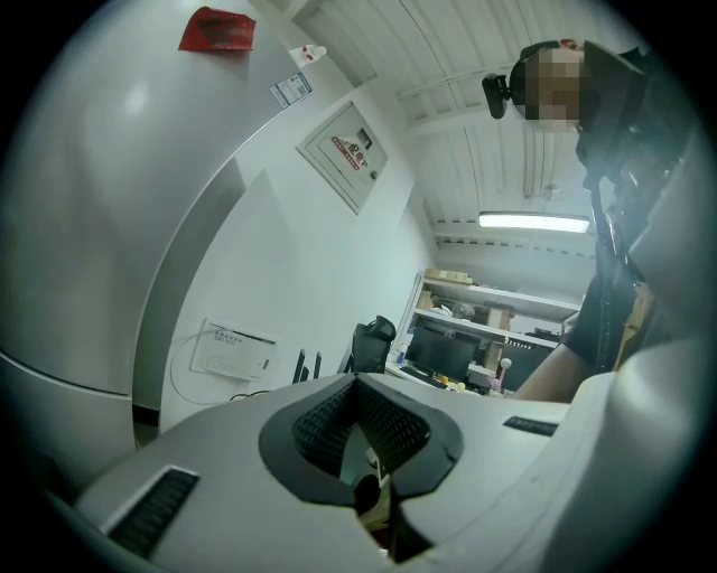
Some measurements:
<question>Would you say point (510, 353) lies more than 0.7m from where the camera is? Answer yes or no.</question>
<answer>yes</answer>
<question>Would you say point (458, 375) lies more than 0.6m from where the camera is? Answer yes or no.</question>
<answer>yes</answer>
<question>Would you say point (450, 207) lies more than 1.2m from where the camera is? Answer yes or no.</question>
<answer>yes</answer>
